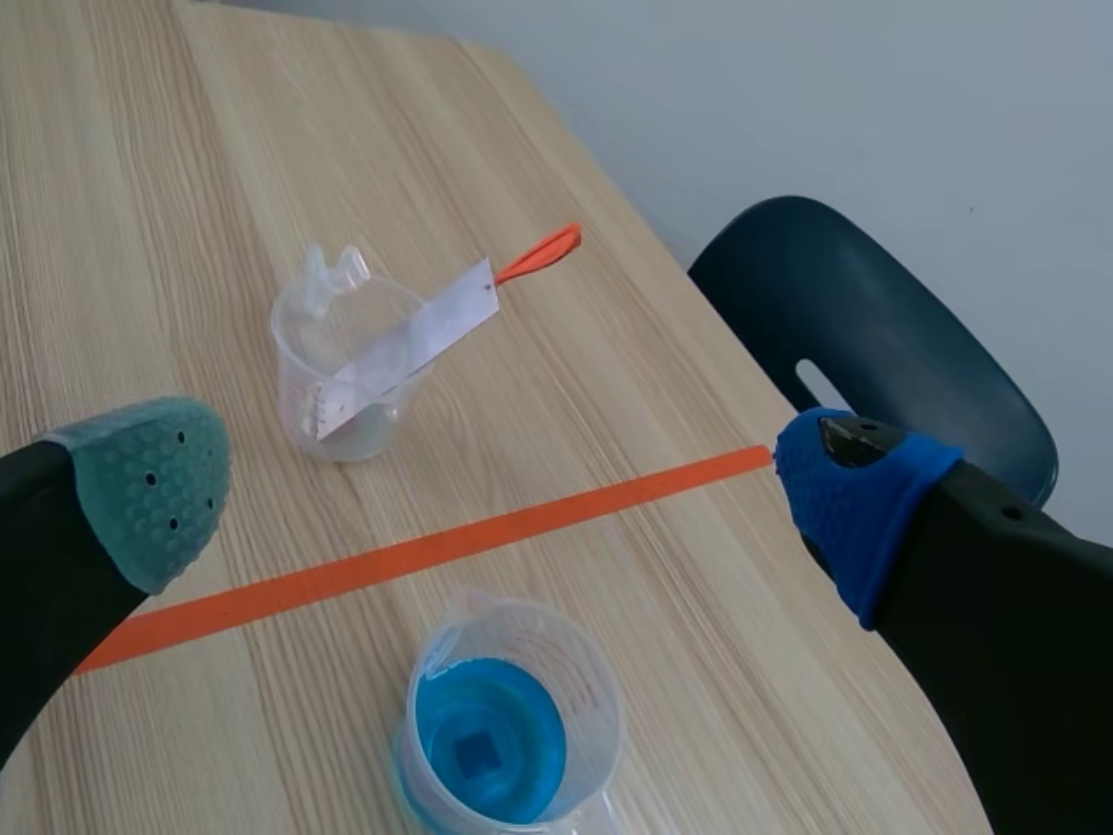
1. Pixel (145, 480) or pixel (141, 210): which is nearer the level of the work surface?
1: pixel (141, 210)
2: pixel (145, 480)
1
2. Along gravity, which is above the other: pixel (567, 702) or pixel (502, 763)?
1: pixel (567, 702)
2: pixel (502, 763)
1
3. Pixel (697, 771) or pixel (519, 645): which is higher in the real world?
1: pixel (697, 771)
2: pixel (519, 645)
2
